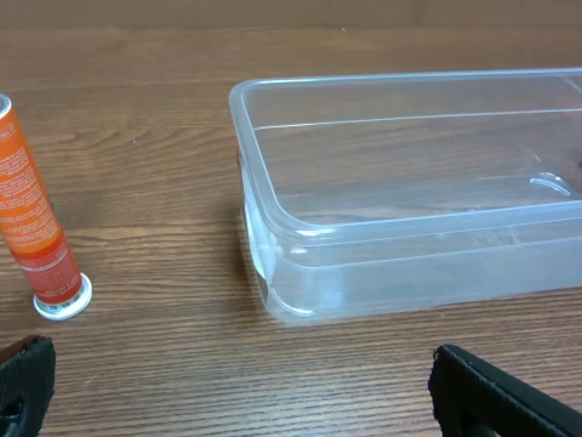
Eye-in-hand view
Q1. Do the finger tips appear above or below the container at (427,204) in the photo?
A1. below

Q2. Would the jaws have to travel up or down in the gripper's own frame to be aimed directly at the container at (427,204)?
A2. down

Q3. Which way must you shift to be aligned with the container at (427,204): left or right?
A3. right

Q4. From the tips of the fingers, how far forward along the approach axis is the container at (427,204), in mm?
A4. 226

